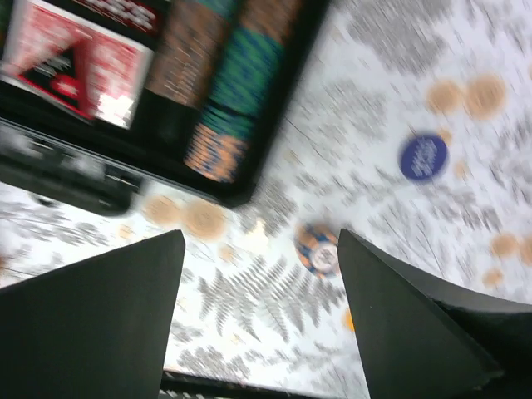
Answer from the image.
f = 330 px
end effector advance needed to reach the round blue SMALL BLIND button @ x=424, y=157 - 6 inches
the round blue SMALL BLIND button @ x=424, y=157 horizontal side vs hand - right
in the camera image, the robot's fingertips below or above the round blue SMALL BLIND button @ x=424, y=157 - below
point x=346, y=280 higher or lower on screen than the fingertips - lower
